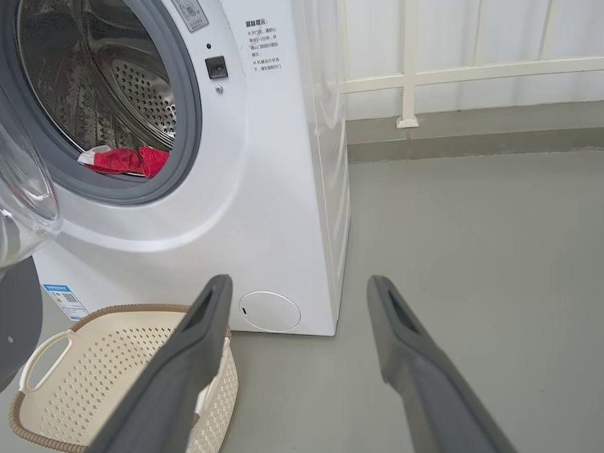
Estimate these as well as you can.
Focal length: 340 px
Looking through the camera, the spot at (452, 345) is about 59 centimetres away.
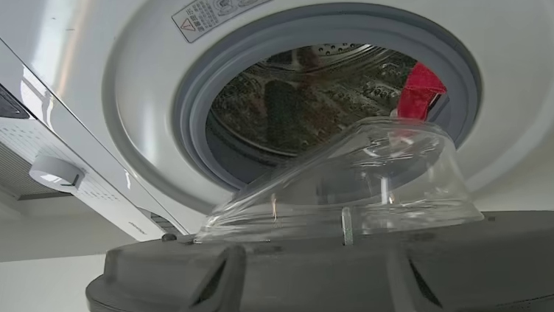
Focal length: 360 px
Looking through the camera, the spot at (151, 54) is about 33 centimetres away.
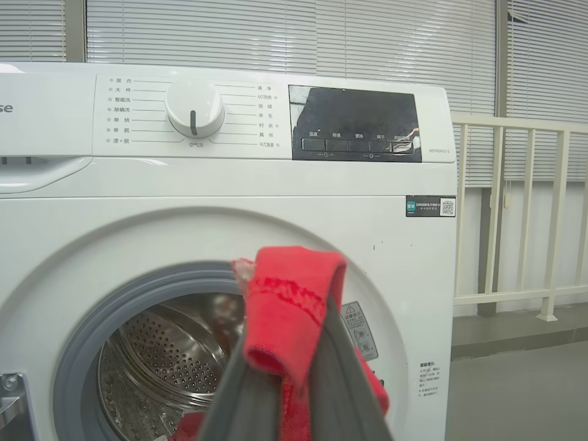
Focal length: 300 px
Looking through the camera, the spot at (470, 169) is about 142 centimetres away.
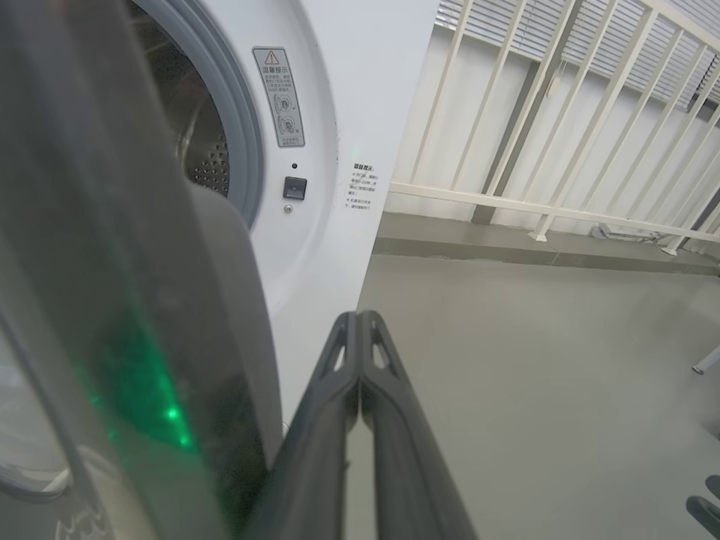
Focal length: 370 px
Looking through the camera, the spot at (434, 244) is about 149 centimetres away.
